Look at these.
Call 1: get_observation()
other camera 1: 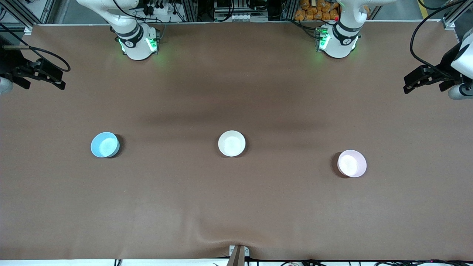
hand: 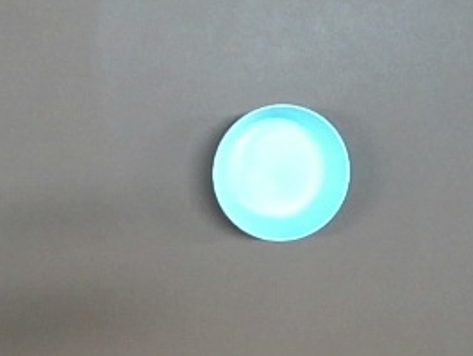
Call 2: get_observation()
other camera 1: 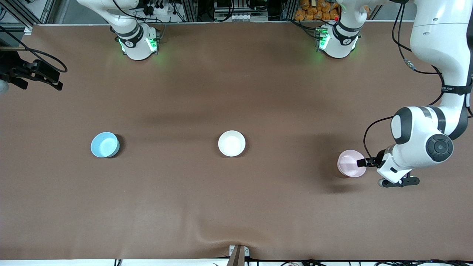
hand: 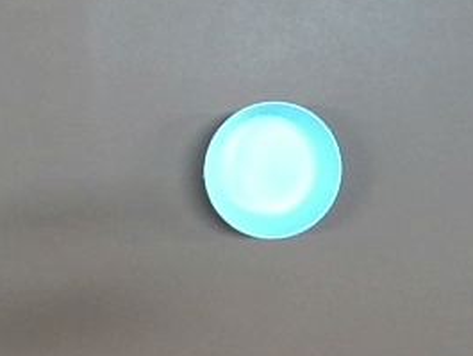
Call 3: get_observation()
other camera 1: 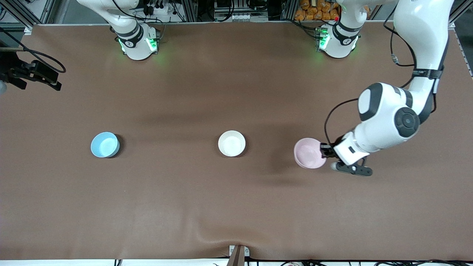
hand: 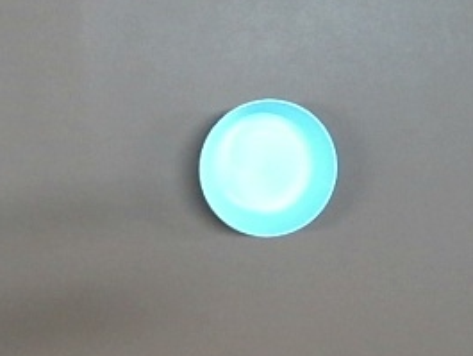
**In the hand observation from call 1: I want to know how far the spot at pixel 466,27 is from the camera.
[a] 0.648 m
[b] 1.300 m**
[a]

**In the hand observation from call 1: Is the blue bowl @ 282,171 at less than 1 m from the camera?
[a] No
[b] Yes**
[b]

